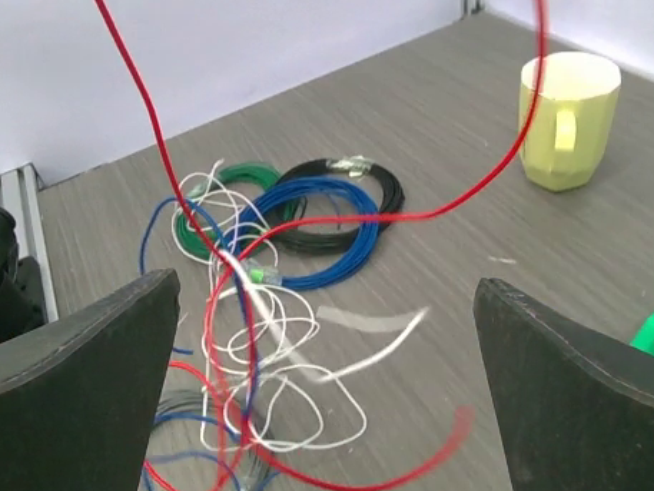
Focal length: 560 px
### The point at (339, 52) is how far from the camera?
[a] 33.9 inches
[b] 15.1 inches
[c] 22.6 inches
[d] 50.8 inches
[a]

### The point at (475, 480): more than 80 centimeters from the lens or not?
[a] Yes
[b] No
[b]

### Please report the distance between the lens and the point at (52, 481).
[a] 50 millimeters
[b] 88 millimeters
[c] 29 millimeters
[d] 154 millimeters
[b]

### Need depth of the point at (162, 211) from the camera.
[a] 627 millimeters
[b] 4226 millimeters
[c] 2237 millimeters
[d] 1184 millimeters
[a]

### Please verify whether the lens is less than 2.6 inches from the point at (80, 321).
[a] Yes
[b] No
[b]

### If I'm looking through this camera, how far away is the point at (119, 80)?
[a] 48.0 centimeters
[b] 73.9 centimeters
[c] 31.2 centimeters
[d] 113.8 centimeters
[b]

